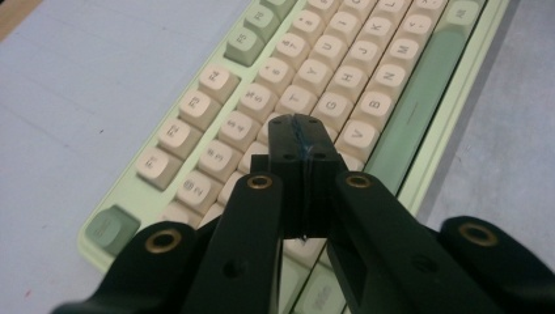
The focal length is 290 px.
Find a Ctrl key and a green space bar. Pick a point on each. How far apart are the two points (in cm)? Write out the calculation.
Ctrl key: at (113, 226), depth ≈ 13.4 cm
Green space bar: at (388, 165), depth ≈ 13.2 cm
Difference in the image plane ≈ 13.2 cm
Depth difference = 13.4 - 13.2 = 0.2 cm
Total distance = sqrt(difference in the image plane^2 + depth difference^2) = sqrt(13.2^2 + 0.2^2) = 13.2 cm
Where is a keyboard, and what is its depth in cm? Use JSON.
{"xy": [367, 64], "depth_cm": 15.3}
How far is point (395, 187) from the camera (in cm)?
12.9
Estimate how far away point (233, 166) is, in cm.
14.3
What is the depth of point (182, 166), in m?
0.149
